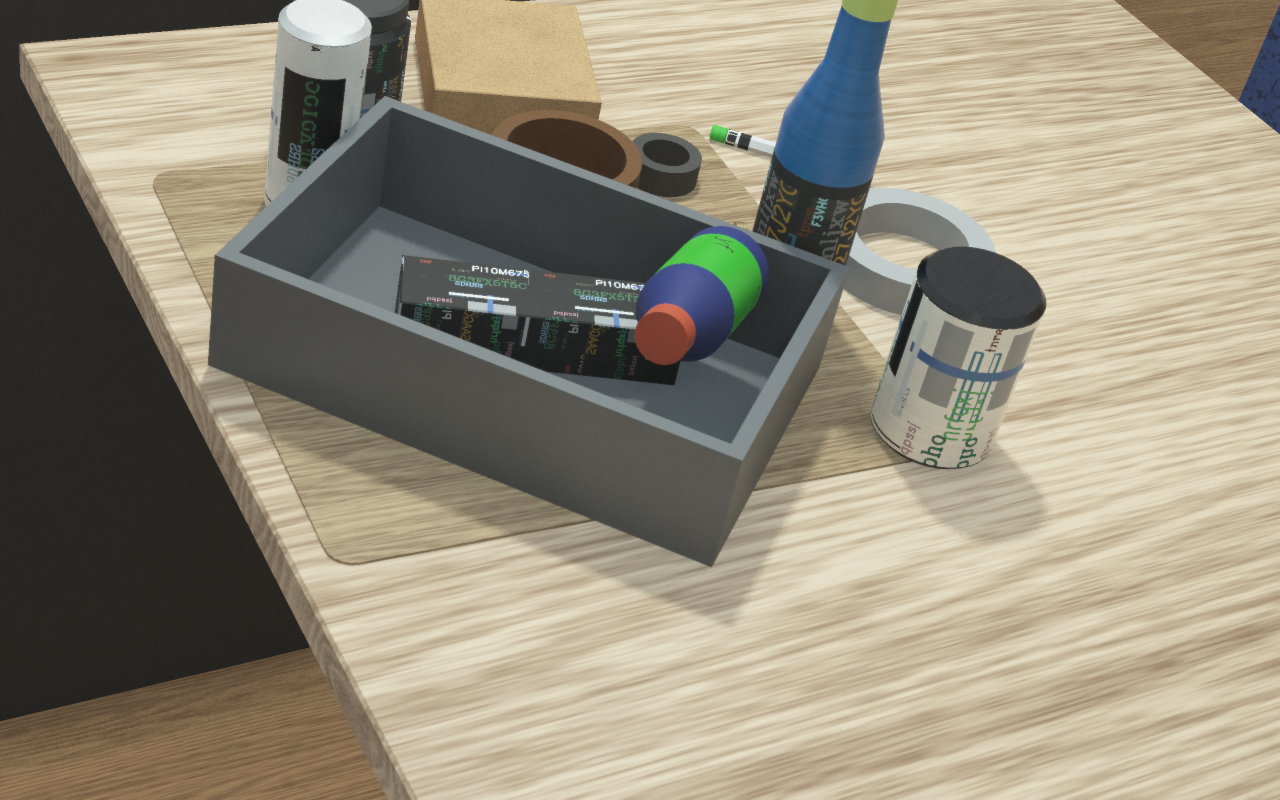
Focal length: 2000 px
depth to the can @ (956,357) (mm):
1098
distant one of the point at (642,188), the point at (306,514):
point at (642,188)
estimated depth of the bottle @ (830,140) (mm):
1131
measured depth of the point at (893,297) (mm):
1261
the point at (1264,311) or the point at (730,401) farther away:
point at (1264,311)
